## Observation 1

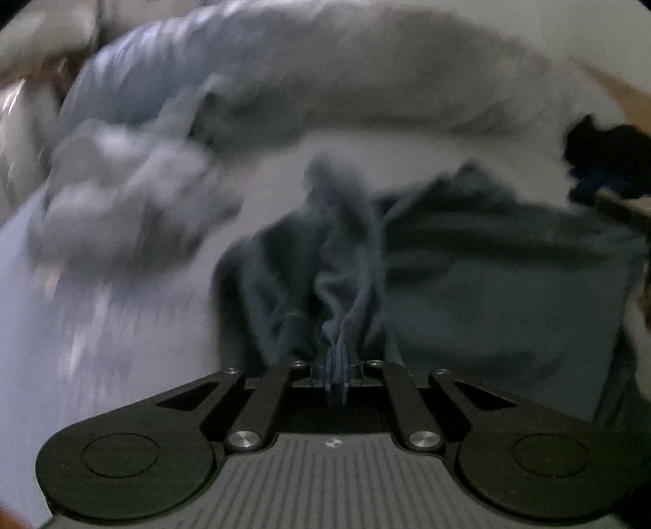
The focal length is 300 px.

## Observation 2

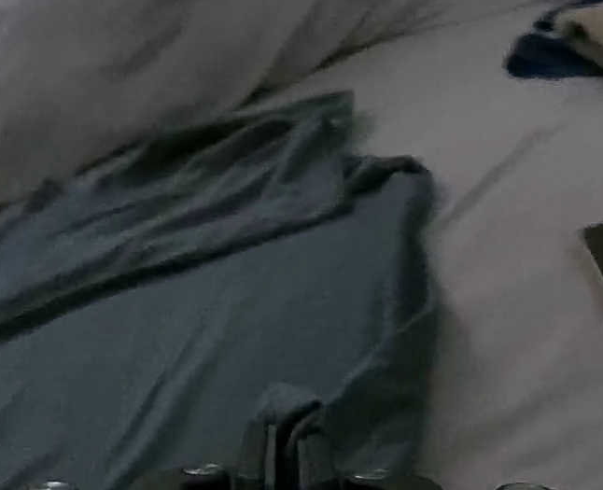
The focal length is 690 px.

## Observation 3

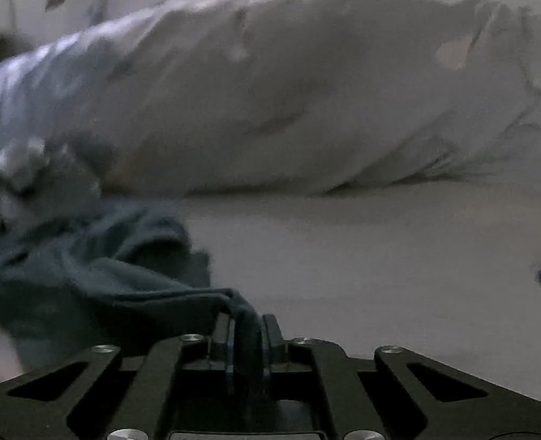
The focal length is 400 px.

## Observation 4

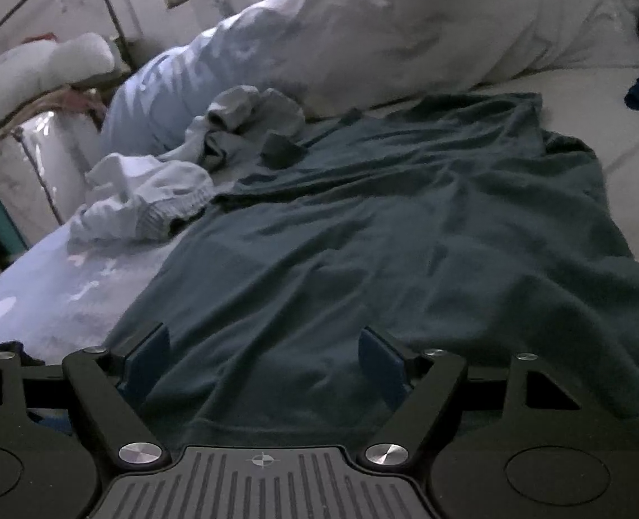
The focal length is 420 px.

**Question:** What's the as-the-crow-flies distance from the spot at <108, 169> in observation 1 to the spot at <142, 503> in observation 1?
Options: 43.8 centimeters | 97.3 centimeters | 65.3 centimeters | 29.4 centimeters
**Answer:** 43.8 centimeters

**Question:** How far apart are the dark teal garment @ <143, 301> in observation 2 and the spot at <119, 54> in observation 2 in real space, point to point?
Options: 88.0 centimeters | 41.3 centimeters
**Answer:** 41.3 centimeters

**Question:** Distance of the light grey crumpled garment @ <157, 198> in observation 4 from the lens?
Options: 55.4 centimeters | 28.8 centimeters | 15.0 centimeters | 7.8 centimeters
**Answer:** 55.4 centimeters

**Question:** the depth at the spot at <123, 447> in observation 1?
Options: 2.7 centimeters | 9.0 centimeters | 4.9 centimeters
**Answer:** 4.9 centimeters

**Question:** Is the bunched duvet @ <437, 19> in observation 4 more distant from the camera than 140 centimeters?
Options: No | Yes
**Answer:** No

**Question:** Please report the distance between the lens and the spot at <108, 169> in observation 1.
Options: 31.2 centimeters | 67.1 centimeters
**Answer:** 31.2 centimeters

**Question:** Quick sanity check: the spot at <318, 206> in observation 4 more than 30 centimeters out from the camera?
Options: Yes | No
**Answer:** Yes

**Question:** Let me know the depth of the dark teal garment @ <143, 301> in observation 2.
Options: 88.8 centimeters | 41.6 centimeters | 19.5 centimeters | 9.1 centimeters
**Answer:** 41.6 centimeters

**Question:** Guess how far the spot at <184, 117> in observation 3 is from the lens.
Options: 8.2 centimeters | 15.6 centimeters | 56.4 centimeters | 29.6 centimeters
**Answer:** 56.4 centimeters

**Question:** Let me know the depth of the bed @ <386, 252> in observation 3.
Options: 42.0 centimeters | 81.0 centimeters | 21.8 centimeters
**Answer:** 42.0 centimeters

